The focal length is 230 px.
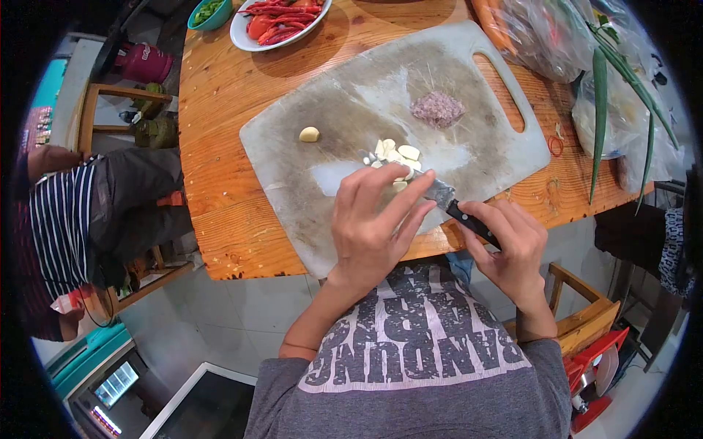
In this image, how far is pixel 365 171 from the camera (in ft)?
0.606

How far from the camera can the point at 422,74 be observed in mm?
233

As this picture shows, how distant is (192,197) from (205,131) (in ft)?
0.378

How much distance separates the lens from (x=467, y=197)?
10.12 inches

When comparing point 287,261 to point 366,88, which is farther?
point 287,261

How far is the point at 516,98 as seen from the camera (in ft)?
0.717

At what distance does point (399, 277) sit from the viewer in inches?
13.15

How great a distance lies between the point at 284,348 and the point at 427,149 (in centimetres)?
35.9

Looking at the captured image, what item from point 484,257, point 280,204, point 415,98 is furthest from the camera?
point 280,204

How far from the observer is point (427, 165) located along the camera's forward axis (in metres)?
0.258

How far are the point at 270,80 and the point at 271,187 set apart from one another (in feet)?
0.532

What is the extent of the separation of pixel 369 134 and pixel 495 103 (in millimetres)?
178

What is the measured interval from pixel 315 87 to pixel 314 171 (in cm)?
11.2

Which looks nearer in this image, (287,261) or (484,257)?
(484,257)

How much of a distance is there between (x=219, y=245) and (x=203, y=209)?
68 mm

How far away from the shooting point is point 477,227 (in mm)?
213

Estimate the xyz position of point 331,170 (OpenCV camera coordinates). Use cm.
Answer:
(-3.0, -6.2, 27.3)

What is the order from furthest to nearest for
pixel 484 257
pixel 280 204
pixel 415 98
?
pixel 280 204 > pixel 415 98 > pixel 484 257

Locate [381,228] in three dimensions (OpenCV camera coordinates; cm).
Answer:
(2.1, 0.7, 18.6)

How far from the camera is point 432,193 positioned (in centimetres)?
23.0

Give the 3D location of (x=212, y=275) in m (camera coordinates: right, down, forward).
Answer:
(-0.262, 0.099, 0.341)

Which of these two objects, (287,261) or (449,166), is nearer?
(449,166)

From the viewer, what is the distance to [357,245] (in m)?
0.194
